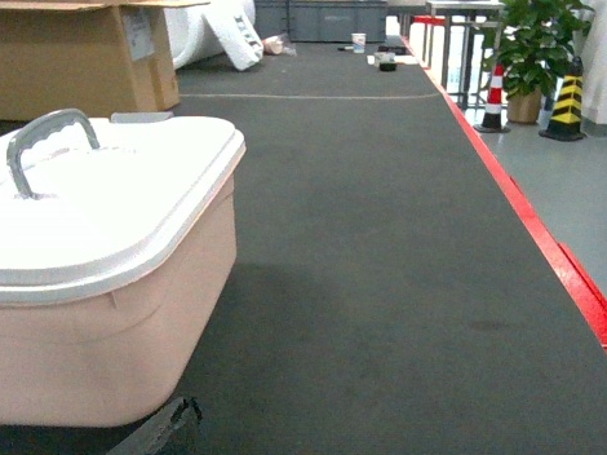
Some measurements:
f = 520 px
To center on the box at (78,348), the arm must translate left.
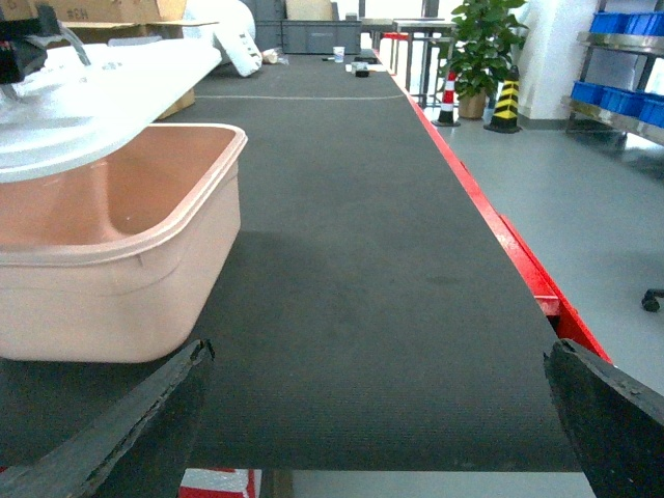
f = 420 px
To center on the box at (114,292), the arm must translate left.
